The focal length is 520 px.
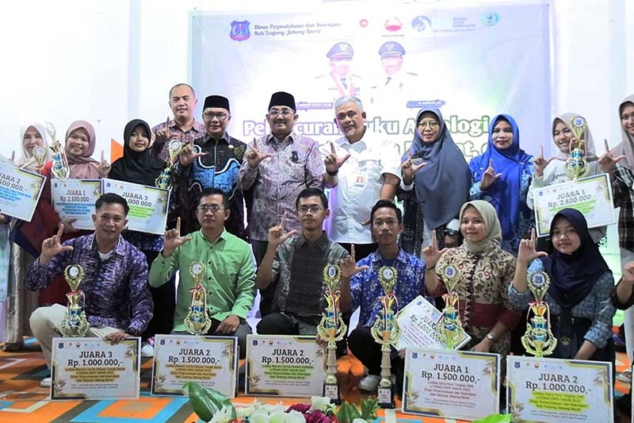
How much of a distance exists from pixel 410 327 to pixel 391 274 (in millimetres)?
281

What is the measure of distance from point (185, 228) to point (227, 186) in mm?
419

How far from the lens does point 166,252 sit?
9.67 ft

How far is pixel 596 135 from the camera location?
4.76 m

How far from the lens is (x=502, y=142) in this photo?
336cm

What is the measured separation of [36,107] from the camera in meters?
4.88

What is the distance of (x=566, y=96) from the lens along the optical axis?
4734 millimetres

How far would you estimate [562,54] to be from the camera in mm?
4730

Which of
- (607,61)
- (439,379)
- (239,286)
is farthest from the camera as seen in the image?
(607,61)

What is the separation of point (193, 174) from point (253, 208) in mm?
462

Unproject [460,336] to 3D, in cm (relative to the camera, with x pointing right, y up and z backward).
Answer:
(67, -58, -241)

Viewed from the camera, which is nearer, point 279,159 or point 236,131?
point 279,159

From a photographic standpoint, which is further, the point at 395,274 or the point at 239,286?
the point at 239,286

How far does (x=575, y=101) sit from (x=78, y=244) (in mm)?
4292

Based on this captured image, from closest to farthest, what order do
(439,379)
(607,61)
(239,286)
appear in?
(439,379) → (239,286) → (607,61)

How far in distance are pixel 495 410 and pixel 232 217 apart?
2.04m

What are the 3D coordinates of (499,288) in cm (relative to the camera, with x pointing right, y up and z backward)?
(94, -40, -268)

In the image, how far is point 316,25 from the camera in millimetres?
4988

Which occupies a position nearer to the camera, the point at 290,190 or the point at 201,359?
the point at 201,359

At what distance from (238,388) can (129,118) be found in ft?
11.8

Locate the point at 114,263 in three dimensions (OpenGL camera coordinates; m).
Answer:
(-1.14, -0.29, -2.92)

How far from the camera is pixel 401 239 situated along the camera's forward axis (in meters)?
3.57

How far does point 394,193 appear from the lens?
3.50 meters
